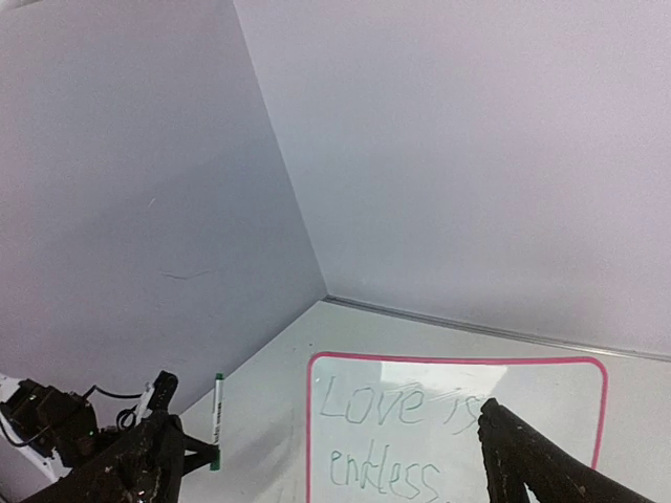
Prompt: If the end effector travels 9 inches straight along where it's pointed, does it stop short of the whiteboard at (392, 421)? (yes/no)
Response: no

Prompt: If you want to line up with the whiteboard at (392, 421), is it a left or a right move?
Response: right

